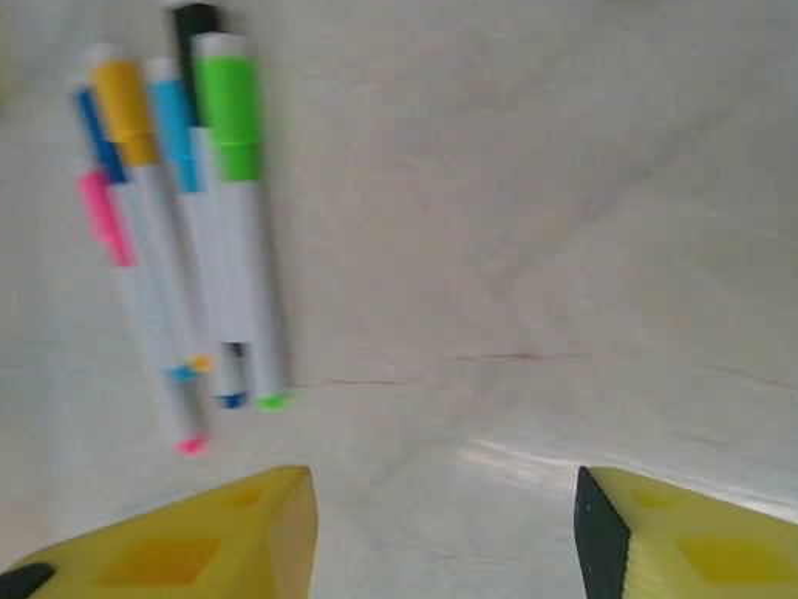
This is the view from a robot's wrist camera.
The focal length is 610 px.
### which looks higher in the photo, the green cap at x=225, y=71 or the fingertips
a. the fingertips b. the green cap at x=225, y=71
b

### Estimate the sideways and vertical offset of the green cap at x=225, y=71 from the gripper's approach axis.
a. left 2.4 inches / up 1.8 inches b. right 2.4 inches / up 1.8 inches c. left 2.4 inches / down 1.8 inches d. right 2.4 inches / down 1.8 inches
a

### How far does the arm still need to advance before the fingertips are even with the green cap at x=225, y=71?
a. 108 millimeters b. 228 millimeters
a

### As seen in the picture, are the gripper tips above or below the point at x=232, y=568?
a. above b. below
a

